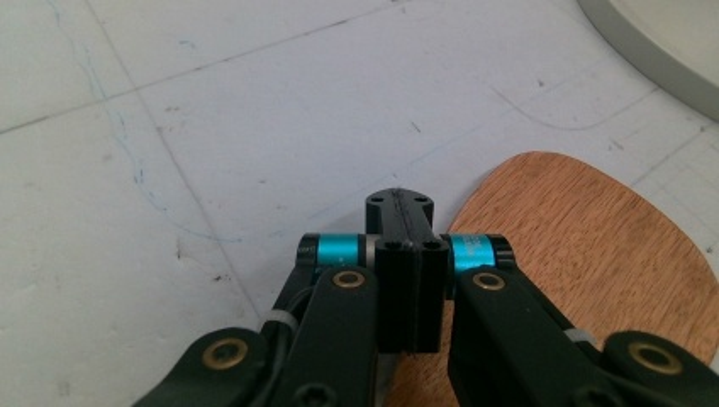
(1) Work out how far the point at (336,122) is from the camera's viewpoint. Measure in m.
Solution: About 0.133 m.
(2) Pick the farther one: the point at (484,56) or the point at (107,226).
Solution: The point at (484,56).
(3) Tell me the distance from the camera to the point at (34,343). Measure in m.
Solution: About 0.088 m.
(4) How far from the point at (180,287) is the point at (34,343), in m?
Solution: About 0.034 m.
